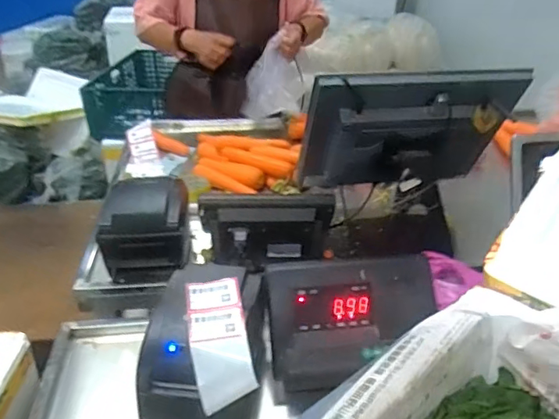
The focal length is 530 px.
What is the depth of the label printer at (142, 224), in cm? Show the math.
Edges: (138, 178), (138, 283)
True size ≈ 19.9 cm
Size in pixels = 283 - 178 = 105 px
Depth = focal length × true size / size in pixels = 530 × 19.9 / 105 = 100.4 cm
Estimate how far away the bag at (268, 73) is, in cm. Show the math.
Edges: (282, 28), (269, 116)
True size ≈ 25.0 cm
Size in pixels = √((282 - 269)² + (116 - 28)²) = 89 px
Depth = focal length × true size / size in pixels = 530 × 25.0 / 89 = 148.9 cm
